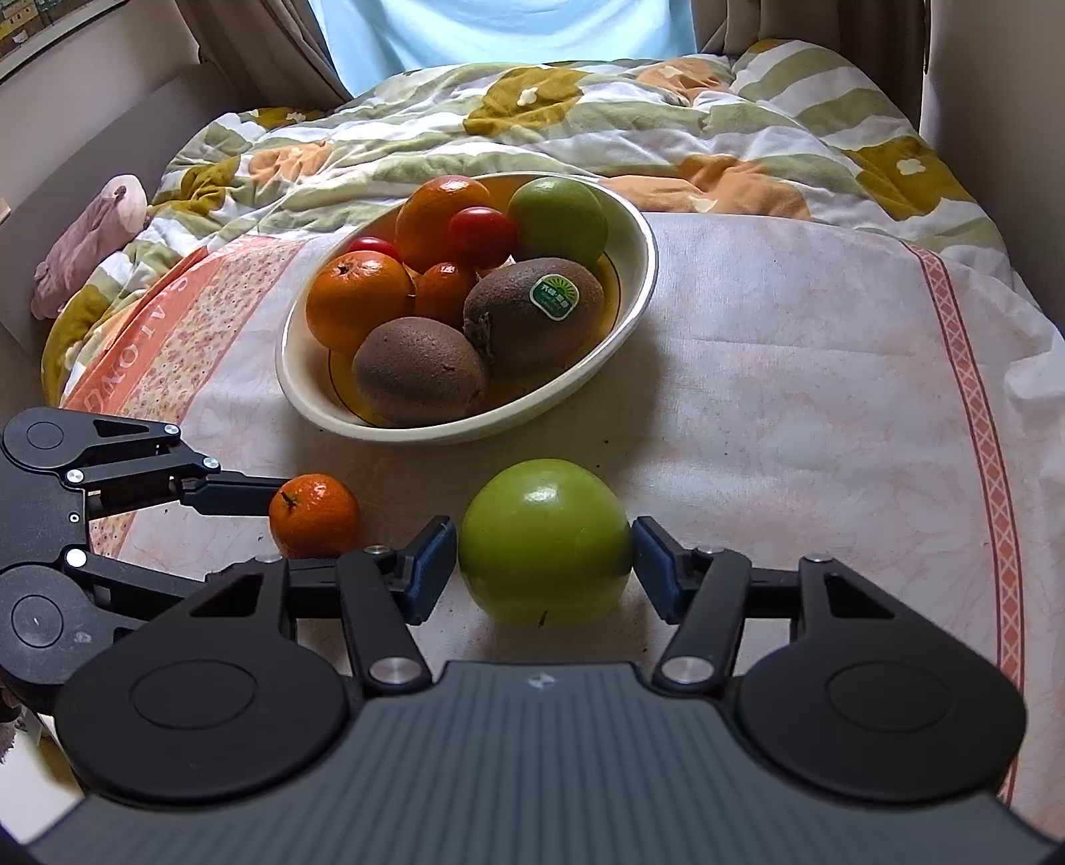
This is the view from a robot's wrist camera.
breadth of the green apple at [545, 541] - 0.05m.
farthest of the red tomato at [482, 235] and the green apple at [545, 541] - The red tomato.
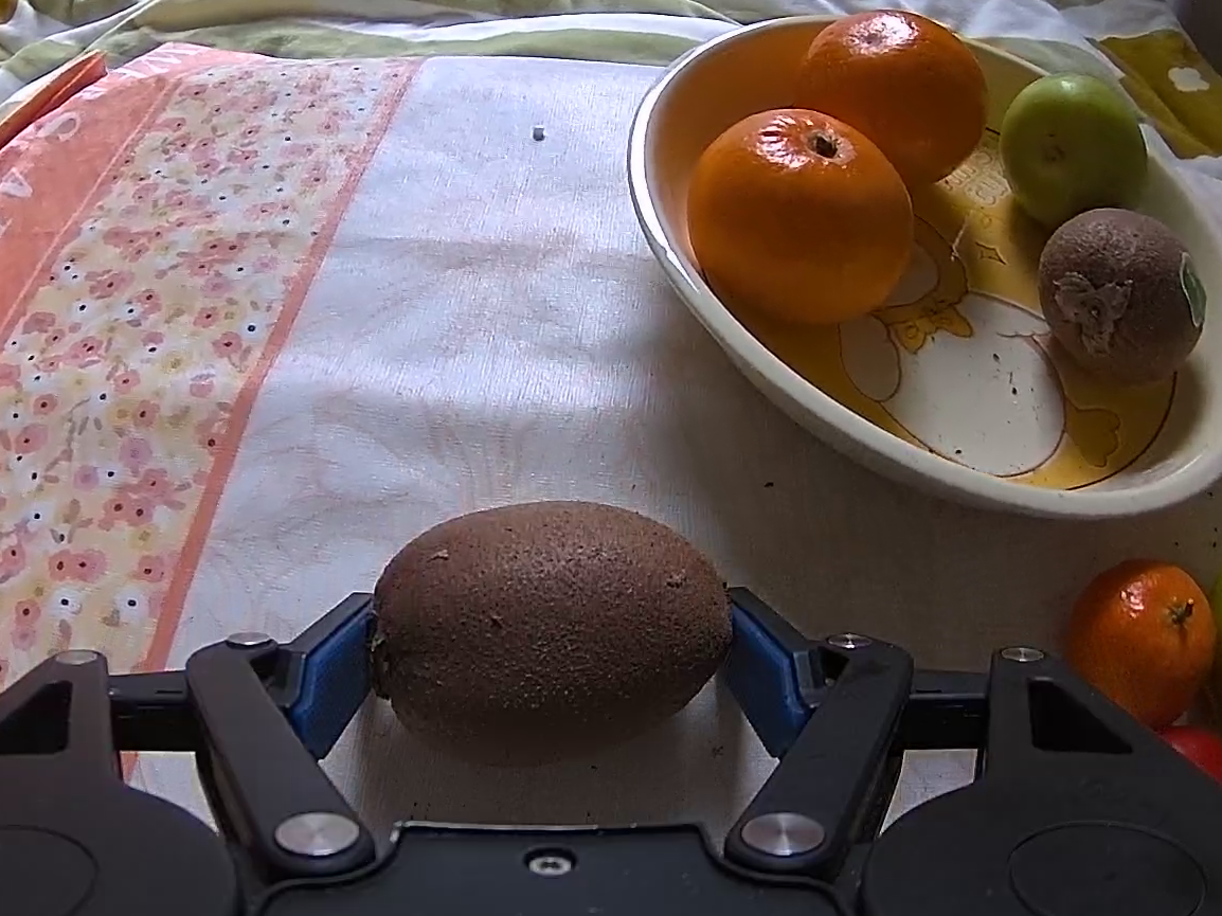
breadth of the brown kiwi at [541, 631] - 0.06m.
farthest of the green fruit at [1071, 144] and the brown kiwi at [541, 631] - The green fruit.
